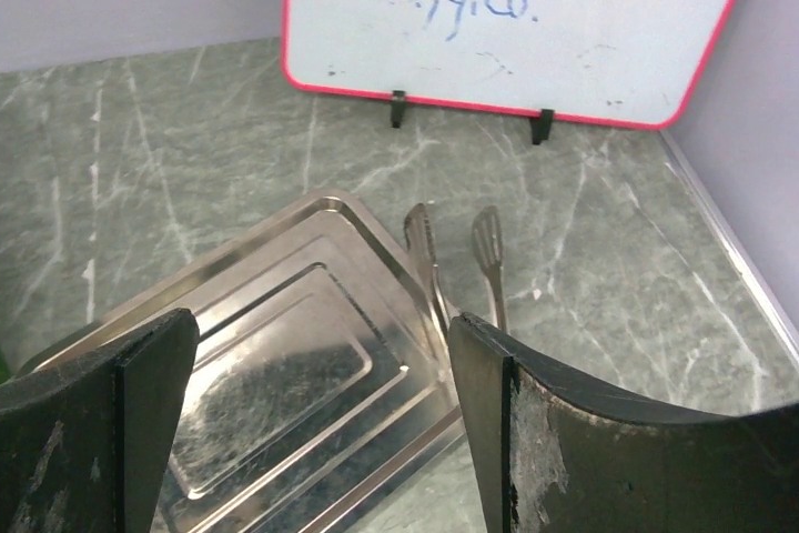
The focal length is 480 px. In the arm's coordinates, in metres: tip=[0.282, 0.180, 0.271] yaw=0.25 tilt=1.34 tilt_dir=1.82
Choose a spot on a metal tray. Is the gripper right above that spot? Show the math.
Metal tray: at (320, 411)
Where the gripper would land: (339, 438)
Error right in the picture ≈ -0.016 m
Error up in the picture ≈ 0.021 m
Picture right, in the arm's axes = (cos(yaw), sin(yaw)) = (cos(0.25), sin(0.25)) = (0.969, 0.247)
Picture up, in the arm's axes = (-sin(yaw), cos(yaw)) = (-0.247, 0.969)
Move = error right * picture right + error up * picture up = -0.016 * (0.969, 0.247) + 0.021 * (-0.247, 0.969) = (-0.021, 0.016) m
Target = tip + move = (0.282, 0.180) + (-0.021, 0.016) = (0.261, 0.196) m
Distance to move = sqrt((-0.021)^2 + 0.016^2) = 0.026 m
Lined up (within 0.02 m)? 0.026 >= 0.02, so no
